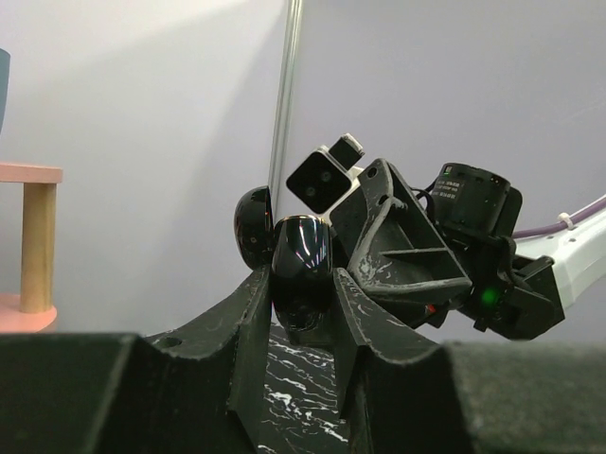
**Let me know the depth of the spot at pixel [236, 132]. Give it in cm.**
92.4 cm

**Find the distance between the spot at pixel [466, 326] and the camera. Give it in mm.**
775 mm

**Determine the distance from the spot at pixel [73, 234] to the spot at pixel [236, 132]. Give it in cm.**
44.1 cm

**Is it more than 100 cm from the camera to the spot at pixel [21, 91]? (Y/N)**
N

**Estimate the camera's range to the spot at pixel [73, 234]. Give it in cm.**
65.4 cm

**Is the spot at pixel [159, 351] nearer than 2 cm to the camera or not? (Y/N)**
N

